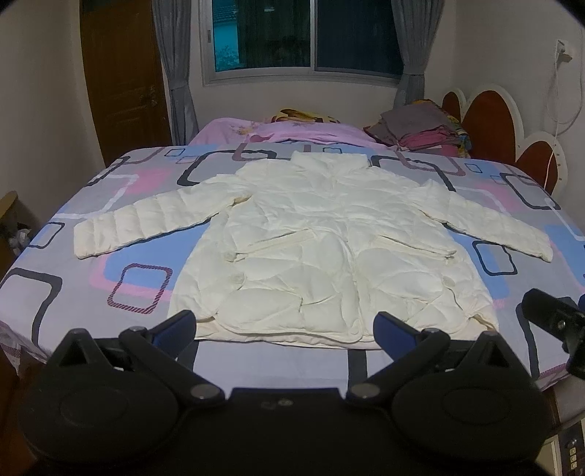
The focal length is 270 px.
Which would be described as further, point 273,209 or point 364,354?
point 273,209

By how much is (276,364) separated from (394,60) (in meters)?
2.420

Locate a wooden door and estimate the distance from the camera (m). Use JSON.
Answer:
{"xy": [124, 73], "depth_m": 1.713}

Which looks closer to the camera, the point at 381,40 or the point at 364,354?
the point at 364,354

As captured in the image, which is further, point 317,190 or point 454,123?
point 454,123

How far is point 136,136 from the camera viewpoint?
211.3 centimetres

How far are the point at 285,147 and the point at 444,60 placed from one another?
1962 mm

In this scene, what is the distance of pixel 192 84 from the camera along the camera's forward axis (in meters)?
1.875

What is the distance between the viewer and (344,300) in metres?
0.372

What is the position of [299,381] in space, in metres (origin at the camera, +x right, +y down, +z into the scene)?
(0.017, 0.167, 0.316)

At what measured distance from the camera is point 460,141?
56.98 inches

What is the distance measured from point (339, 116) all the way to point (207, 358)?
2.183 m

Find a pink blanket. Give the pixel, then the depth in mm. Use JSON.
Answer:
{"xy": [293, 130], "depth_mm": 1095}

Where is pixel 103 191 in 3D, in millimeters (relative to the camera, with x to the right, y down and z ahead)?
(-568, -176, 694)

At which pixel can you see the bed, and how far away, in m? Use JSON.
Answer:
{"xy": [73, 286], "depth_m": 0.420}

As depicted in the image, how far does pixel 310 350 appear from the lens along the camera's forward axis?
13.74 inches

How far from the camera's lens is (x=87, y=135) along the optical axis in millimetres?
2040

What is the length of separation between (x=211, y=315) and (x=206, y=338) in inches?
1.37

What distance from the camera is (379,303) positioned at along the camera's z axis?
364 millimetres

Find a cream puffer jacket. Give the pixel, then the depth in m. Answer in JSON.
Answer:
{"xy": [329, 249], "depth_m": 0.452}

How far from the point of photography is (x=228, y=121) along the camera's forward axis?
4.659 feet
